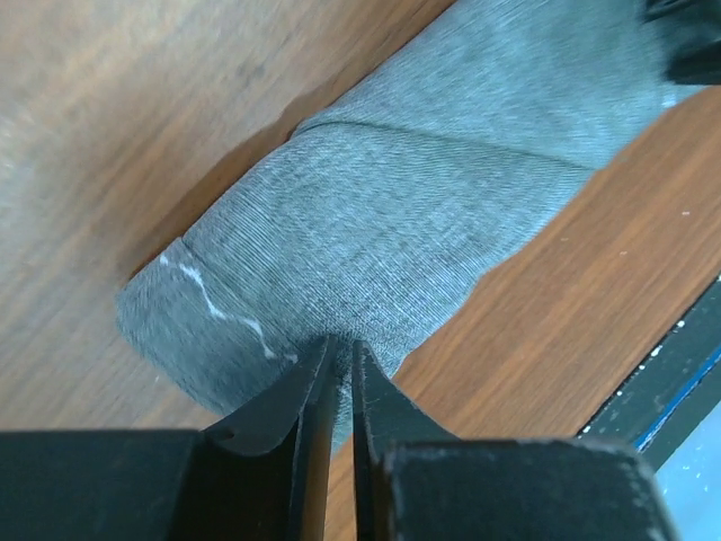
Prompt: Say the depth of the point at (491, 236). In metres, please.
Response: 0.165 metres

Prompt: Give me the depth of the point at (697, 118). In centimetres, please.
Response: 22.4 centimetres

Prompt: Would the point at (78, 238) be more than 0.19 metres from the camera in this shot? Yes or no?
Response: no

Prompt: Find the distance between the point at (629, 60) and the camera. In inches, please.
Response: 6.7 inches

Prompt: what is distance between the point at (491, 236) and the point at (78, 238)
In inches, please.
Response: 5.4 inches

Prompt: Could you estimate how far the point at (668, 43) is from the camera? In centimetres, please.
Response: 17.4 centimetres

